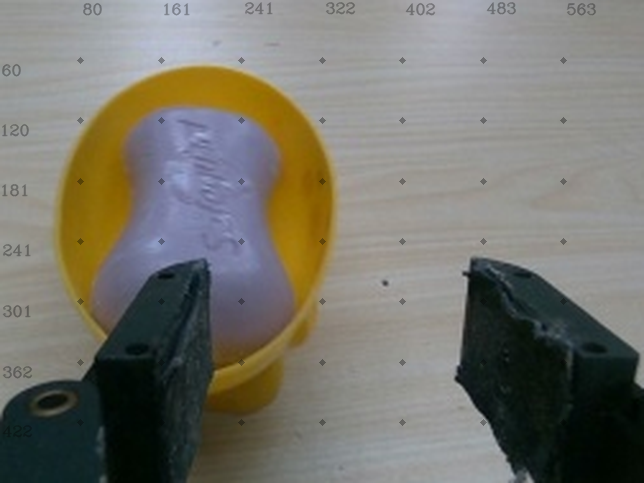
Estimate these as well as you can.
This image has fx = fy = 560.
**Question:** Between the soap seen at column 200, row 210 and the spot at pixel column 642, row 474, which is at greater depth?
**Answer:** the soap seen at column 200, row 210

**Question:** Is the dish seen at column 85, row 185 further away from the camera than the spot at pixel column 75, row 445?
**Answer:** yes

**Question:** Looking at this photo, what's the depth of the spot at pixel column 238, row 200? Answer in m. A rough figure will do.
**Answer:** around 0.16 metres

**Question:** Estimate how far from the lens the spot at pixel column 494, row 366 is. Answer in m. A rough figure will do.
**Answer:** around 0.09 metres

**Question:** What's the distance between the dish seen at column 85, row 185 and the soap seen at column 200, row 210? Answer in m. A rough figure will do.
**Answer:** around 0.05 metres

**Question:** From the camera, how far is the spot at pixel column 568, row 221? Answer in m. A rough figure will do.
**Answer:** around 0.26 metres

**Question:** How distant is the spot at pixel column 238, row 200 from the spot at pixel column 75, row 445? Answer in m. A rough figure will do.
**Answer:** around 0.10 metres

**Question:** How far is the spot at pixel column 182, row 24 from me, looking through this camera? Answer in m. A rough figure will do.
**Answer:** around 0.34 metres

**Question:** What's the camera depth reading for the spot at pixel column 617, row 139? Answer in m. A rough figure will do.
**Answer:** around 0.32 metres

